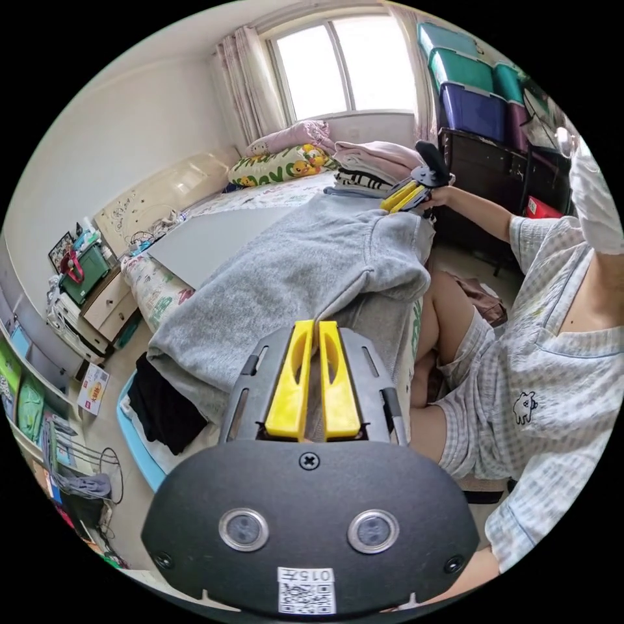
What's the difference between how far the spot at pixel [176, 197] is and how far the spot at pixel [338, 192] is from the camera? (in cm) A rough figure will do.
about 141 cm
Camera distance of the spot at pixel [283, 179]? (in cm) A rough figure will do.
about 207 cm
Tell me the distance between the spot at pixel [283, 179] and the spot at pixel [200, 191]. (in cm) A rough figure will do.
about 198 cm
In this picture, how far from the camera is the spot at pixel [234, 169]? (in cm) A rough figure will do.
about 233 cm
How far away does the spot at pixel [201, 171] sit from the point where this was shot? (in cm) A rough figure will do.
about 249 cm
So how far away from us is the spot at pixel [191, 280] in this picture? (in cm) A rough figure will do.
about 67 cm
